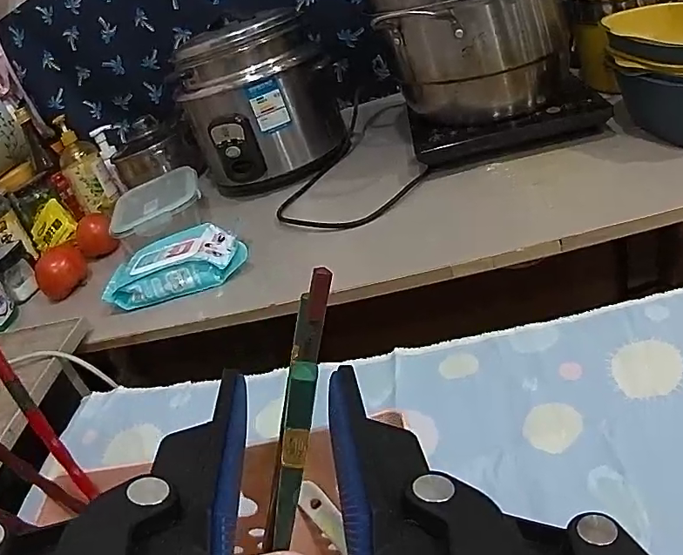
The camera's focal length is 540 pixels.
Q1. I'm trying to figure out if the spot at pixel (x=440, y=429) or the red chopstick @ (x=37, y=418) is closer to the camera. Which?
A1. red chopstick @ (x=37, y=418)

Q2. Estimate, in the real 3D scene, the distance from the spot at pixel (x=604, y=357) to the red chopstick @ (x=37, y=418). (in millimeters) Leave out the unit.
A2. 400

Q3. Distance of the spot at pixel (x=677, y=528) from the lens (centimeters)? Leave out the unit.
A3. 26.0

